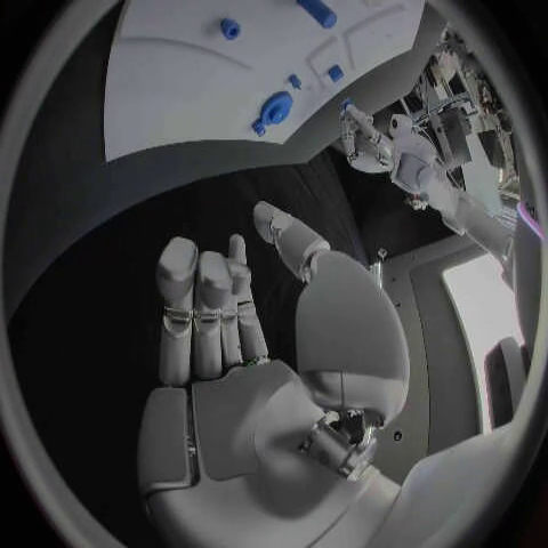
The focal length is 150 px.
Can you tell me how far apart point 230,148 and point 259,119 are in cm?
8.0

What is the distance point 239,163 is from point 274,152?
13.3cm

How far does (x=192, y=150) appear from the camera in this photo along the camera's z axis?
0.194 m

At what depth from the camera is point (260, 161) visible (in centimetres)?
41.6

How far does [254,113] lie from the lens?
7.76 inches

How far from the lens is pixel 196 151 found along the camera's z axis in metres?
0.205

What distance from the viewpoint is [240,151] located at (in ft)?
0.972

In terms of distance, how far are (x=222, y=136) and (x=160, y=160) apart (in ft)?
0.340

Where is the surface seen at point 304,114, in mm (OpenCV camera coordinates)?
(80, -295, 278)

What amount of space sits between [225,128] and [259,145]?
5.88 inches

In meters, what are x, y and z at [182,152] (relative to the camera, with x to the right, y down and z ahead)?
(-0.133, -0.147, 0.182)

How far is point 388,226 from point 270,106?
3395 mm

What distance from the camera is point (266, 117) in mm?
205

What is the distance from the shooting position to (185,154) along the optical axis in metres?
0.192

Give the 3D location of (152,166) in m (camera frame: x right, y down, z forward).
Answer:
(-0.166, -0.122, 0.159)

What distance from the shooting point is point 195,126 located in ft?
0.501

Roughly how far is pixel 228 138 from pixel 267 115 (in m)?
0.074

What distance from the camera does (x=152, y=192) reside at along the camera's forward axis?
0.205 metres
